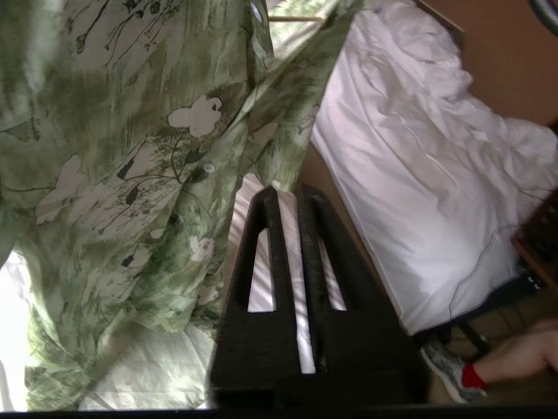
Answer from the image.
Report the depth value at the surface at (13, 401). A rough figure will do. 0.47 m
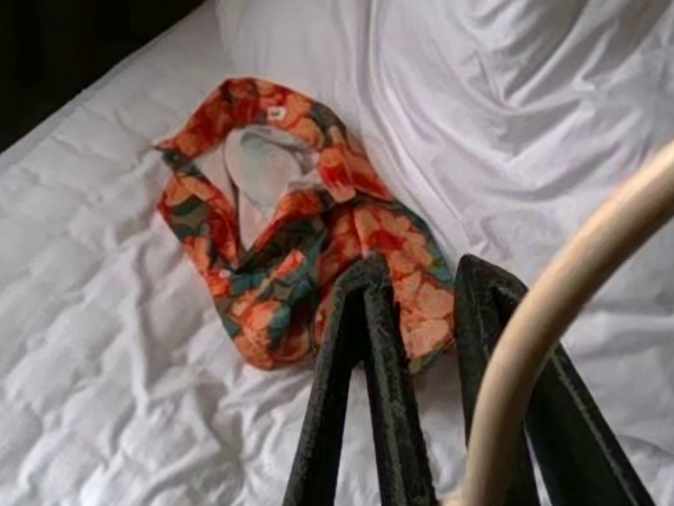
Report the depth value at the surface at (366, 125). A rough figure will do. 1.03 m
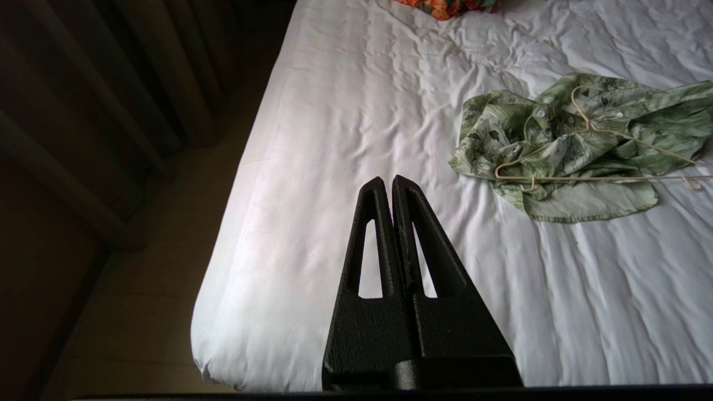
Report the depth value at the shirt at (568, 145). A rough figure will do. 0.64 m
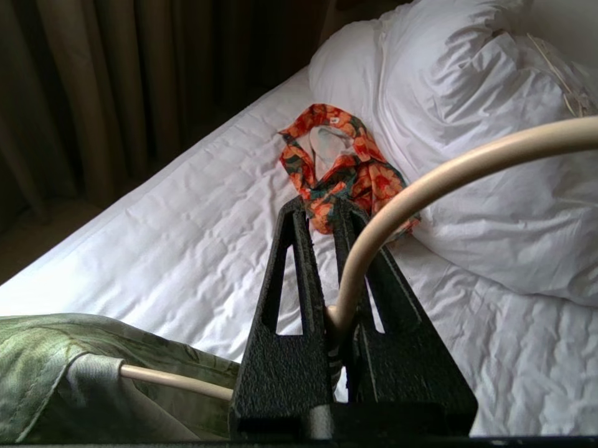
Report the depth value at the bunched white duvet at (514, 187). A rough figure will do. 0.82 m
